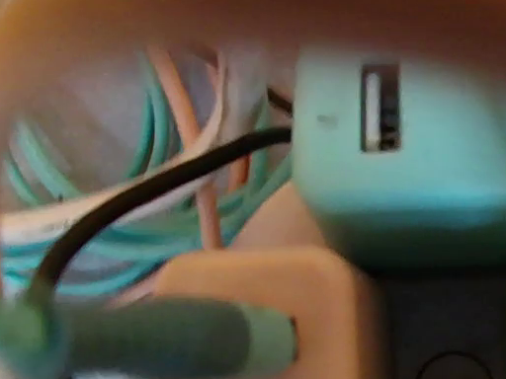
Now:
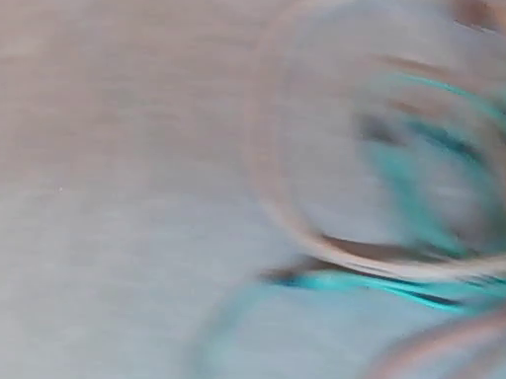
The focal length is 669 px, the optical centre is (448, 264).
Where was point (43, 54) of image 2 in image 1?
out of view
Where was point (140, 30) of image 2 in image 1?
out of view
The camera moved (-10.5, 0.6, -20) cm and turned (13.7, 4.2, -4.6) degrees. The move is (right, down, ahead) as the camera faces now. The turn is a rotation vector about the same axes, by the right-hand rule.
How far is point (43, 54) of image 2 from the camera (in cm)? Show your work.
In image 1: out of view, so can't triangulate
Estimated depth ≈ 33.1 cm
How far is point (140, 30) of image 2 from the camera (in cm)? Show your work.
In image 1: out of view, so can't triangulate
Estimated depth ≈ 34.5 cm
